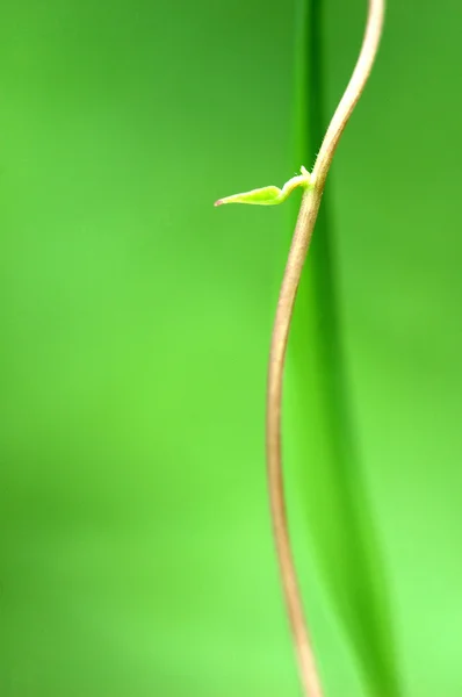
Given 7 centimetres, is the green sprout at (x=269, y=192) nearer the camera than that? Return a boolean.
false
